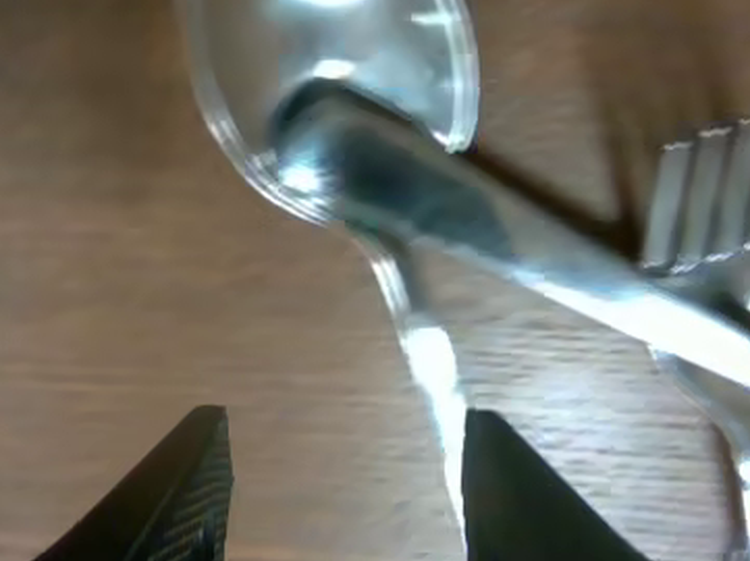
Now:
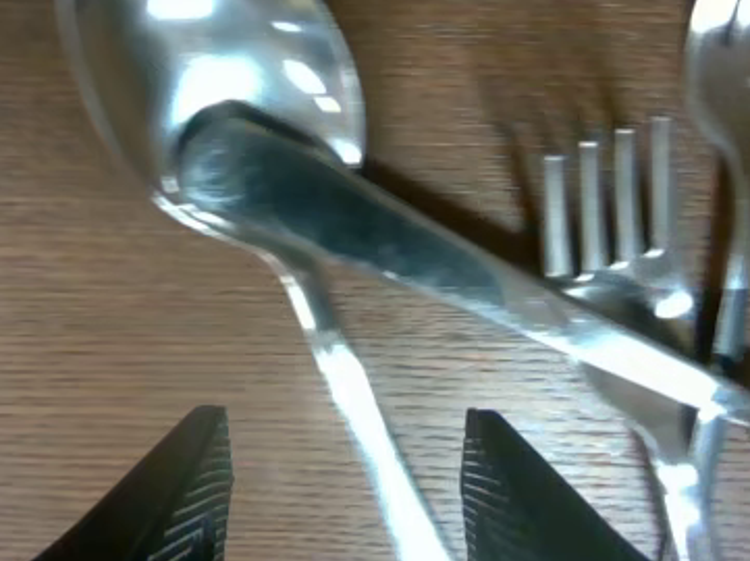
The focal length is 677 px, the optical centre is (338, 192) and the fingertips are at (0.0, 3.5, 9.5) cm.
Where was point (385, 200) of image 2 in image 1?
[480, 183]
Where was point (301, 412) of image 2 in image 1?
[380, 396]
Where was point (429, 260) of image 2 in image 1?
[516, 245]
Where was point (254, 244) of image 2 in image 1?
[344, 225]
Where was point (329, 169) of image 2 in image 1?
[427, 151]
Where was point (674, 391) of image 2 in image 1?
out of view
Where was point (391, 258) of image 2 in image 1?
[479, 242]
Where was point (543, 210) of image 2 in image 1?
[647, 200]
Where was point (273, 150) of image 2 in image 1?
[371, 131]
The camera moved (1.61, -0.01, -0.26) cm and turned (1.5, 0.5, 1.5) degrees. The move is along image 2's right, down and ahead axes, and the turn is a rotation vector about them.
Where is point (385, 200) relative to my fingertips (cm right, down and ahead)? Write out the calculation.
Match in image 1: (480, 183)
Lens distortion: small
Corrected for the turn = (480, 183) rotated by (-1.5, -0.5, -1.5) degrees = (474, 197)
Shift in x = 474 - 385 = 89 px
Pixels from centre = 474 - 338 = 136 px
Depth = (focal length × move right - pixels from centre × move ahead) / shift = (677 × 1.61 - 136 × (-0.26)) / 89 = (1089.97 - (-35.36)) / 89 = 1125.33 / 89 = 12.6 cm
Right of the camera = (x - centre x) × depth / focal length = (385 - 338) × 12.6 / 677 = 0.9 cm
Down from the camera = (y - centre y) × depth / focal length = (200 - 192) × 12.6 / 677 = 0.1 cm
From the fingertips = (right, down, depth) - fingertips = (0.9, 0.1, 12.6) - (0.0, 3.5, 9.5) = (0.9, -3.4, 3.1) cm
Is that point where the fingertips would close? no
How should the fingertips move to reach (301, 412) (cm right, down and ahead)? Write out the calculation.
Match in image 1: (380, 396)
Lens distortion: small
Corrected for the turn = (380, 396) rotated by (-1.5, -0.5, -1.5) degrees = (380, 414)
Shift in x = 380 - 301 = 79 px
Pixels from centre = 380 - 338 = 42 px
Depth = (focal length × move right - pixels from centre × move ahead) / shift = (677 × 1.61 - 42 × (-0.26)) / 79 = (1089.97 - (-10.92)) / 79 = 1100.89 / 79 = 13.9 cm
Right of the camera = (x - centre x) × depth / focal length = (301 - 338) × 13.9 / 677 = -0.8 cm
Down from the camera = (y - centre y) × depth / focal length = (412 - 192) × 13.9 / 677 = 4.5 cm
From the fingertips = (right, down, depth) - fingertips = (-0.8, 4.5, 13.9) - (0.0, 3.5, 9.5) = (-0.8, 1.0, 4.4) cm
Is that point where the fingertips would close? no
